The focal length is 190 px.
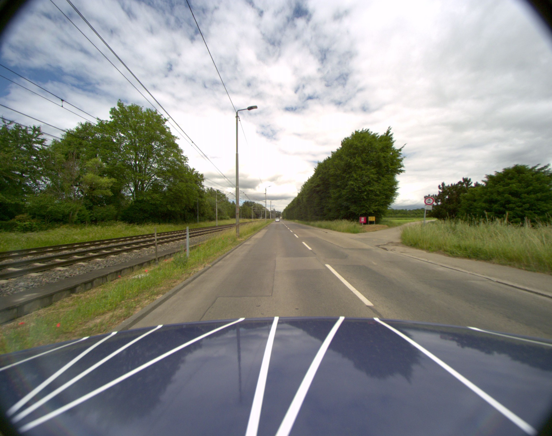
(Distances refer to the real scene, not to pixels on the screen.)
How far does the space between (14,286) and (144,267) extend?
3106 millimetres

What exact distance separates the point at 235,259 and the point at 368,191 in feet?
63.9

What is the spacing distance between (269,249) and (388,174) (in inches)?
801

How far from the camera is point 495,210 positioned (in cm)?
1288

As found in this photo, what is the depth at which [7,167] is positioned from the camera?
1634cm

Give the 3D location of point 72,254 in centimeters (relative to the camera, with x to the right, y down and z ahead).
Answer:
(-962, 162, 909)

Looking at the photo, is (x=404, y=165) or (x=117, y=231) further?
(x=404, y=165)

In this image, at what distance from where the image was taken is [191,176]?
132 feet

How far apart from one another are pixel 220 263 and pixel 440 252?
9.32 m

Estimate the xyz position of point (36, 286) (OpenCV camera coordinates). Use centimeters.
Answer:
(-634, 174, 511)

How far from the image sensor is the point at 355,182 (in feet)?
74.6

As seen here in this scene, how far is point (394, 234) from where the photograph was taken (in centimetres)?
1650

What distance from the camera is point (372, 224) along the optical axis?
22.5m

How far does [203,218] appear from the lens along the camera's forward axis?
5303cm

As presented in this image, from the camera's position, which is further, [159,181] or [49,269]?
[159,181]

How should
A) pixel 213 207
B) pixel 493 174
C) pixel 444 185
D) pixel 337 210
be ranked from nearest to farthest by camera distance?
pixel 493 174 → pixel 444 185 → pixel 337 210 → pixel 213 207

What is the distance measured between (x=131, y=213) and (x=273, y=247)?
2871 centimetres

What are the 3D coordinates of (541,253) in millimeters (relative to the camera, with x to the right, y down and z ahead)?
(7407, 937, 5429)

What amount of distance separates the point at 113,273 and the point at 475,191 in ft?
85.1

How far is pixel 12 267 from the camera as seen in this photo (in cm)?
685

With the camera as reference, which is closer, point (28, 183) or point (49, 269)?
point (49, 269)

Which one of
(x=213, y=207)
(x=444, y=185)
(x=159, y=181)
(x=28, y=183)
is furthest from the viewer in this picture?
(x=213, y=207)

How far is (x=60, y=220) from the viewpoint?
2153cm
